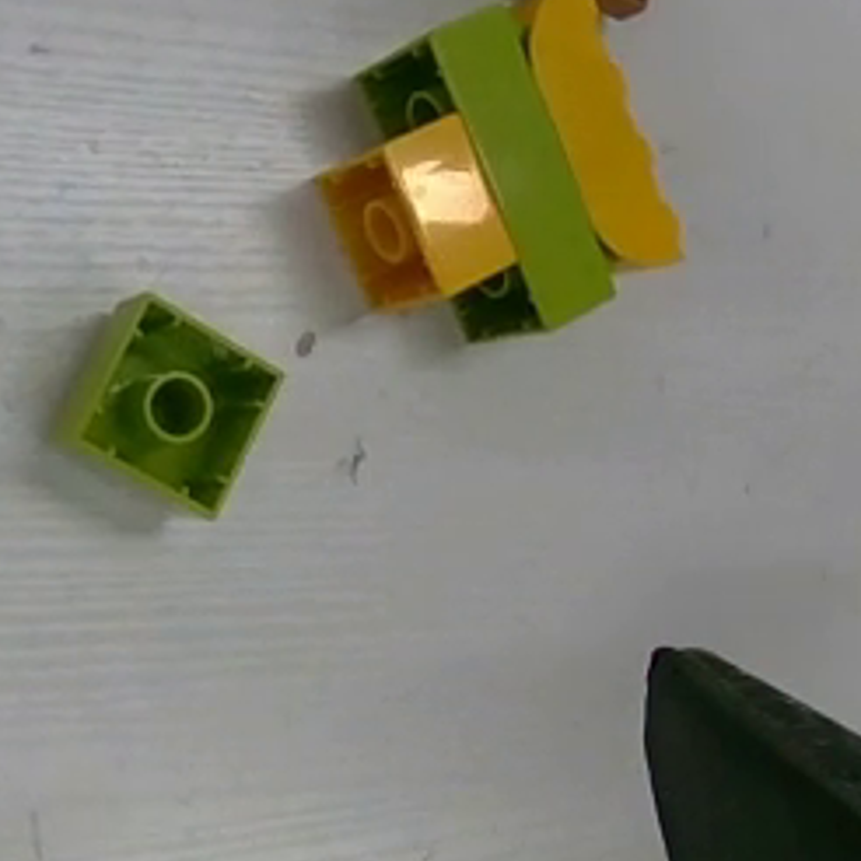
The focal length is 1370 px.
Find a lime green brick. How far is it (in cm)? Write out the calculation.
Position in the image: (463, 71)
Opposite edges: (430, 36), (555, 326)
Apparent size = √((555 - 430)² + (326 - 36)²) = 316 px
True size ≈ 6.1 cm
Distance = focal length × true size / apparent size = 1370 × 6.1 / 316 = 26.4 cm
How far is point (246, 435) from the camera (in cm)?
25.9
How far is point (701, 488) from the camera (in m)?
0.33
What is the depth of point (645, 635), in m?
0.33
